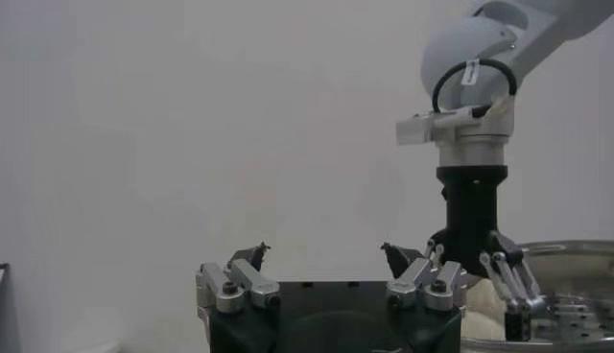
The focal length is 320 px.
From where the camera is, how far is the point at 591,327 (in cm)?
35.2

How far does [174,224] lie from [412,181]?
522 millimetres

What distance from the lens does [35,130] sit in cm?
68.0

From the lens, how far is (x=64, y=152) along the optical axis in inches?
26.91

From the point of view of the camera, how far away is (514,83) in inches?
11.35

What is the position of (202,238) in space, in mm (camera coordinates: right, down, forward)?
(-231, 132, 688)

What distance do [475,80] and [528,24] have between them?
88 mm

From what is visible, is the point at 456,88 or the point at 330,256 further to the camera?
the point at 330,256

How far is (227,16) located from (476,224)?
0.644m

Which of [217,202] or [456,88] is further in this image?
[217,202]

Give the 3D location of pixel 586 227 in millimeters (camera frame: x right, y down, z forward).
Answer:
(574, 103, 644)

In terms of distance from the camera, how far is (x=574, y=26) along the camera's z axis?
0.997 ft

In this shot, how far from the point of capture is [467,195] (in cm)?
31.5

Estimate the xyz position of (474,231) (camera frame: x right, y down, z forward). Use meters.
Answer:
(0.162, 0.053, 0.307)

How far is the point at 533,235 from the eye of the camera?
2.121 feet

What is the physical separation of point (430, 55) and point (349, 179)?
371mm

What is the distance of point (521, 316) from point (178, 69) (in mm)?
718

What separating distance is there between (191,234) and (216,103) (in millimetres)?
292

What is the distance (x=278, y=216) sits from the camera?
0.684 m

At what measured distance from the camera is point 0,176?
26.71 inches
